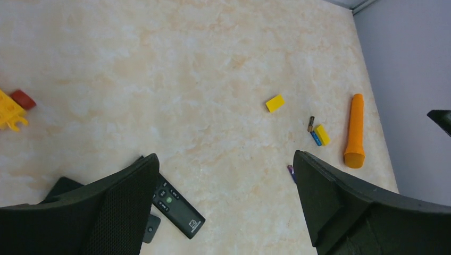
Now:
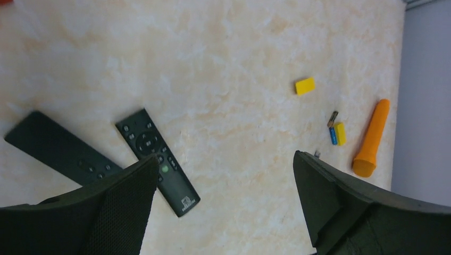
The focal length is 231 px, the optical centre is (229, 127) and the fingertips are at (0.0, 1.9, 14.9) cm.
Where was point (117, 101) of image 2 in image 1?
[120, 155]
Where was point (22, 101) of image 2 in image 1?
[51, 172]
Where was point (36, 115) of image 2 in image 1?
[63, 180]
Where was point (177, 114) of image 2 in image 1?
[170, 154]
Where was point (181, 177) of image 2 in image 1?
[184, 204]
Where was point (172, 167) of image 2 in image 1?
[175, 197]
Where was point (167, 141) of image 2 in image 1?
[167, 177]
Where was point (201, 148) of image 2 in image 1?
[196, 177]
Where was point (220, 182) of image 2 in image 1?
[221, 202]
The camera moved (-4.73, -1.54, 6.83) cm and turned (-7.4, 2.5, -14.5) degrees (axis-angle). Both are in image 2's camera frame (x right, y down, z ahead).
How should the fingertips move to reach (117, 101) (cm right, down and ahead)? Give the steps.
Match in image 1: (120, 155)
Lens distortion: small
Without the rotation = (120, 155) rotated by (7.4, -2.5, 14.5) degrees = (108, 96)
Parallax in x = 108 - 117 = -9 px, too small to triangulate
Depth ~ 27.4 cm
Right of the camera = (x - centre x) * depth / focal length = (117 - 229) * 27.4 / 231 = -13.3 cm
Down from the camera = (y - centre y) * depth / focal length = (101 - 127) * 27.4 / 231 = -3.1 cm
Offset = (right, down, depth) - fingertips = (-13.3, -3.1, 27.4) - (0.0, 1.9, 14.9) = (-13.3, -5.0, 12.5) cm
Between the fingers? no
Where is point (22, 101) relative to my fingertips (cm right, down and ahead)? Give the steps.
Match in image 1: (51, 172)
Lens distortion: small
Without the rotation = (51, 172) rotated by (7.4, -2.5, 14.5) degrees = (33, 95)
Parallax in x = 33 - 22 = 11 px
Pixels from centre = 33 - 229 = -196 px
Depth = (focal length * move right - pixels from centre * move ahead) / parallax = (231 * (-4.73) - (-196) * 6.83) / 11 = (-1092.63 - (-1338.68)) / 11 = 246.05 / 11 = 22.4 cm
Right of the camera ~ -20.4 cm
Down from the camera ~ -2.6 cm
Offset = (right, down, depth) - fingertips = (-20.4, -2.6, 22.4) - (0.0, 1.9, 14.9) = (-20.4, -4.5, 7.5) cm
Between the fingers? no
